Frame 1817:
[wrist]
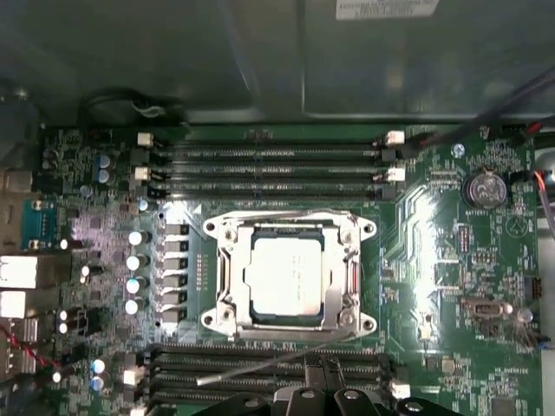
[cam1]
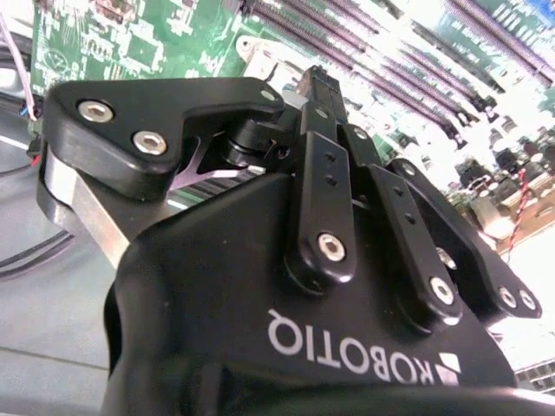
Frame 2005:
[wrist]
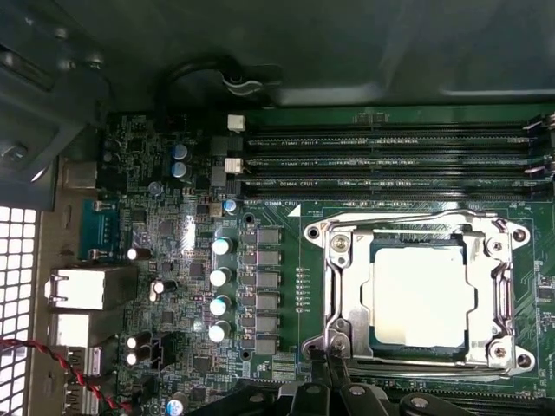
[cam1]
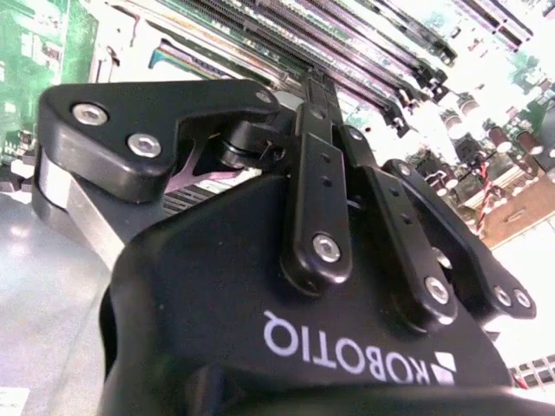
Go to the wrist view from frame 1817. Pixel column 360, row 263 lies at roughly two hundred one millimetres from the camera.
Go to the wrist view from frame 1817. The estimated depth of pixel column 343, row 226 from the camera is two hundred one millimetres.
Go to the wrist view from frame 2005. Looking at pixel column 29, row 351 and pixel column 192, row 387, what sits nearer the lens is pixel column 29, row 351.
